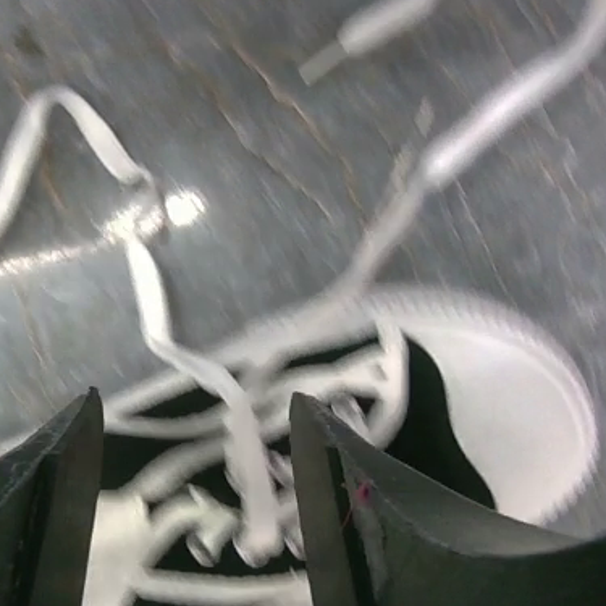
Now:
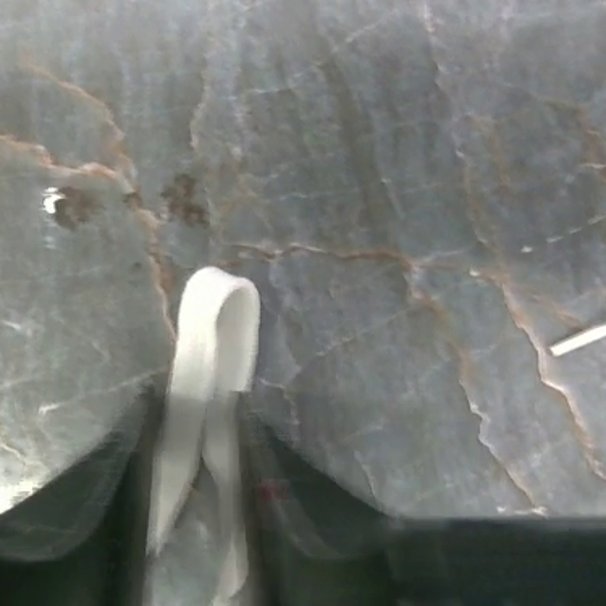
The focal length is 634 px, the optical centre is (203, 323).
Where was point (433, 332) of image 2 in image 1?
[194, 83]
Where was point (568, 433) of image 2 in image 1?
[299, 128]
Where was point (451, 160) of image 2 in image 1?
out of view
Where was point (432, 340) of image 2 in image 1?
[194, 88]
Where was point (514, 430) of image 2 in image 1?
[262, 133]
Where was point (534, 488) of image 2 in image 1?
[285, 167]
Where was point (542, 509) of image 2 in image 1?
[294, 181]
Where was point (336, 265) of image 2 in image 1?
[124, 58]
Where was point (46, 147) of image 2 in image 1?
out of view
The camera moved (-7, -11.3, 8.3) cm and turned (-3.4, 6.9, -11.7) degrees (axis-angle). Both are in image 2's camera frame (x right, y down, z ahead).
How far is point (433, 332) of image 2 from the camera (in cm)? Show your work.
Same point in image 1: (194, 83)
Lens distortion: small
Without the rotation = (194, 83) rotated by (3.4, -6.9, 11.7) degrees = (171, 33)
Parallax in y = 33 - 332 = -299 px
Pixels from centre = 33 - 323 = -290 px
Depth = (focal length × move down - pixels from centre × move ahead) / parallax = (634 × (-11.3) - (-290) × 8.3) / (-299) = (-7164.2 - (-2407)) / (-299) = -4757.2 / (-299) = 15.9 cm
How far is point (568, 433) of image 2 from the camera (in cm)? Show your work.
Same point in image 1: (299, 128)
Lens distortion: small
Without the rotation = (299, 128) rotated by (3.4, -6.9, 11.7) degrees = (265, 106)
Parallax in y = 106 - 433 = -327 px
Pixels from centre = 106 - 323 = -217 px
Depth = (focal length × move down - pixels from centre × move ahead) / parallax = (634 × (-11.3) - (-217) × 8.3) / (-327) = (-7164.2 - (-1801.1)) / (-327) = -5363.1 / (-327) = 16.4 cm
